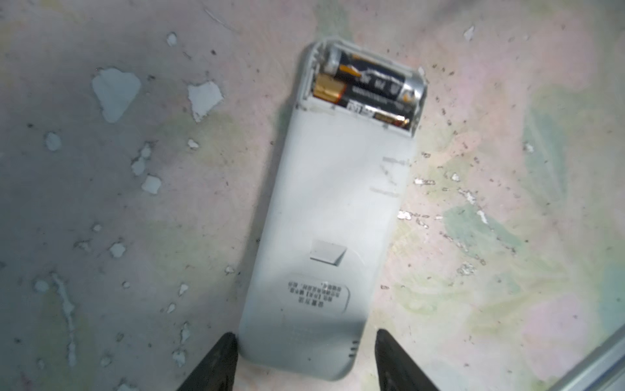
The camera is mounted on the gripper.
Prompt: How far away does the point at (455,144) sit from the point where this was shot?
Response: 11.0 cm.

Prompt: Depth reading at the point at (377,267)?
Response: 9.4 cm.

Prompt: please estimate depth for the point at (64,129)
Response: 9.1 cm.

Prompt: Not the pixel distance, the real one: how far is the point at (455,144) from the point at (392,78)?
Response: 4.9 cm.

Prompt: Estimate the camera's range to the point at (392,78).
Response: 9.0 cm.

